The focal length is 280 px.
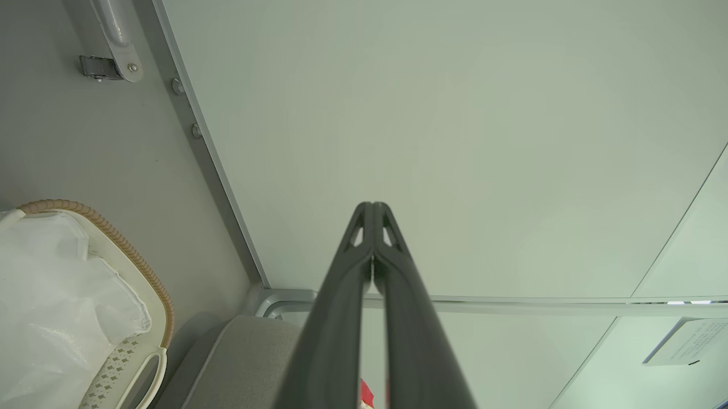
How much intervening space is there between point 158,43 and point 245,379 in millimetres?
725

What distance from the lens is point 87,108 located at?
440 millimetres

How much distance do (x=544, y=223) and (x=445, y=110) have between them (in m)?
0.373

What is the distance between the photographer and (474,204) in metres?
0.657

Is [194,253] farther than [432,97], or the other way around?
[194,253]

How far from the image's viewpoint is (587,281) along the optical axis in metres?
0.745

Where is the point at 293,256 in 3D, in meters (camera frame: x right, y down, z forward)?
(-0.208, 0.180, 0.820)

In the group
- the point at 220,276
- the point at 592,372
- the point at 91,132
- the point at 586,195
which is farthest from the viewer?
the point at 592,372

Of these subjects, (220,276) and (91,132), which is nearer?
(91,132)

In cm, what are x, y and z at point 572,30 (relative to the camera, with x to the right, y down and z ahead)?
(34.4, -27.2, 44.5)

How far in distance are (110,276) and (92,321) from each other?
0.283 feet

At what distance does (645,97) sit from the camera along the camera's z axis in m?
0.480

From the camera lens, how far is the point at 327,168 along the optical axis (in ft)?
2.141

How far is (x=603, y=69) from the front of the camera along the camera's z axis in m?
0.467

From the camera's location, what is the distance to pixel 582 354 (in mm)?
905

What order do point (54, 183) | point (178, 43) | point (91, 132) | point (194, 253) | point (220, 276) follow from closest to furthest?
point (54, 183), point (91, 132), point (178, 43), point (194, 253), point (220, 276)

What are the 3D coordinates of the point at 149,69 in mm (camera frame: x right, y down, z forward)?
(-443, -261, 558)

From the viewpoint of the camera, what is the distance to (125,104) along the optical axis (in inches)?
20.03

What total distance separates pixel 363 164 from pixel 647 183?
2.002 feet

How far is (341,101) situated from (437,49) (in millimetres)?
202

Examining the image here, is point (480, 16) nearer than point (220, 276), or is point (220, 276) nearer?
point (480, 16)

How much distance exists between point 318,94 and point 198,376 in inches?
24.98

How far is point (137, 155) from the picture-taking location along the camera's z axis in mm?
535
